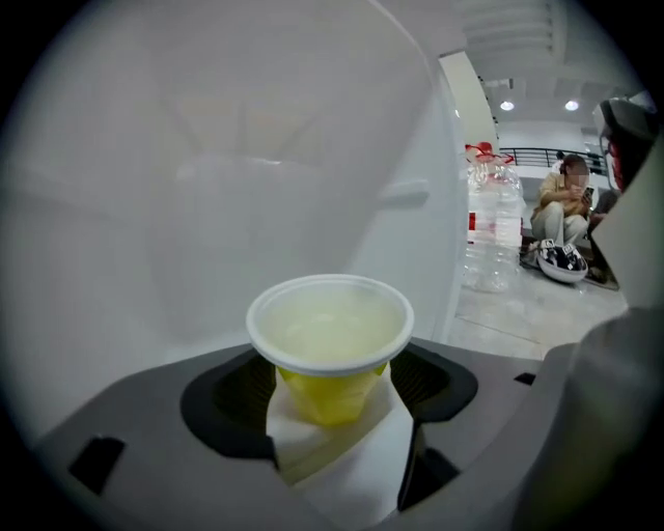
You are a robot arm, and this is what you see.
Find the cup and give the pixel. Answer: <330, 330>
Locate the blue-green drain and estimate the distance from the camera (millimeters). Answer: I don't see the blue-green drain anywhere in the frame.
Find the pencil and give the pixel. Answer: I'd need a view that shows the pencil, and this one doesn't.
